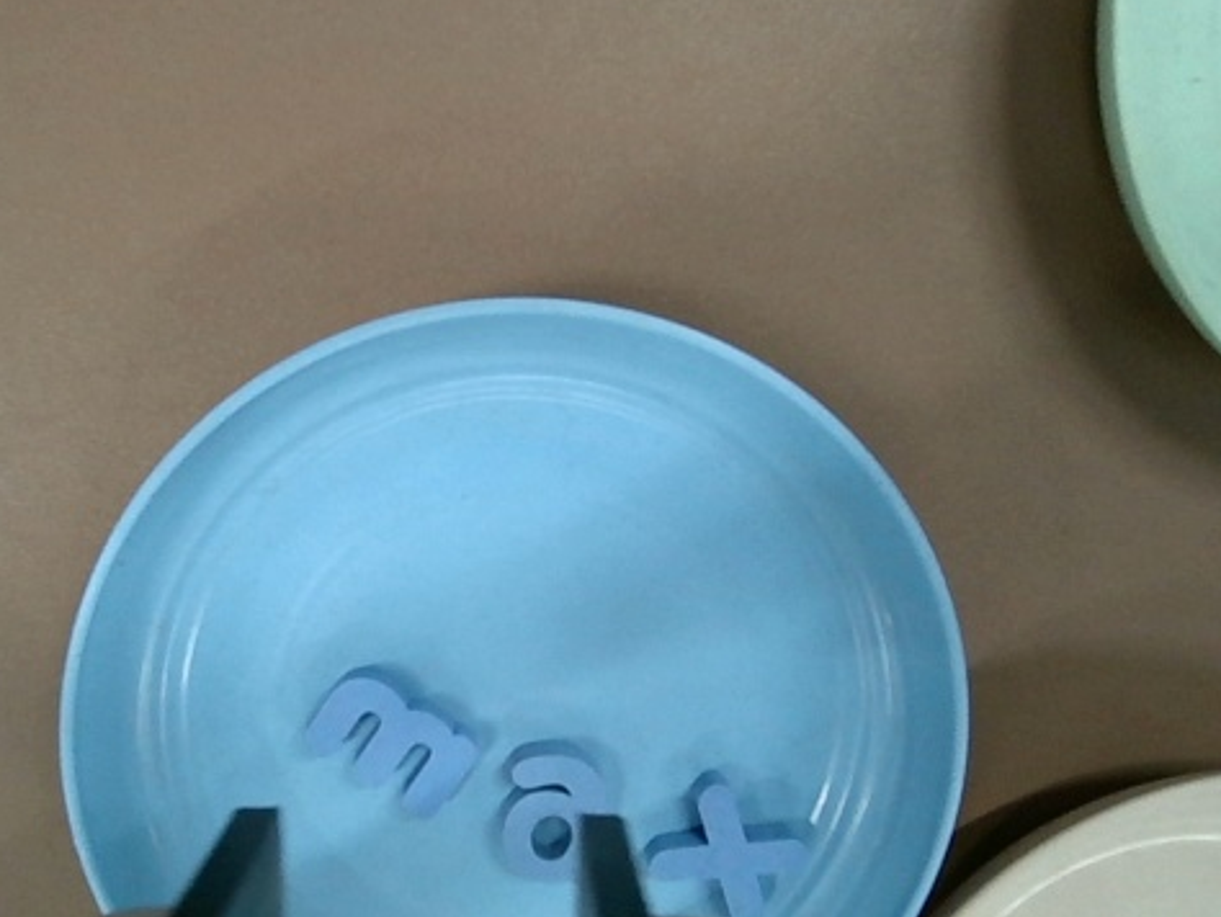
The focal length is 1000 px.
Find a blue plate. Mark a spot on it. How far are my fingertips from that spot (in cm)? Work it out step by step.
Where the fingertips would meet: at (427, 893), depth ≈ 16.4 cm
Blue plate: at (508, 457), depth ≈ 22.3 cm
Forward = object depth − fingertip depth = 22.3 − 16.4 = 5.9 cm
Right of the fingertips ≈ 1.5 cm
Down from the fingertips ≈ -7.5 cm
Total distance = √(forward² + right² + down²) = √(5.9² + 1.5² + (-7.5)²) = 9.7 cm
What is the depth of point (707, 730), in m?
0.24
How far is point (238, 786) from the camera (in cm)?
23.6
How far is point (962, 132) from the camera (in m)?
0.22
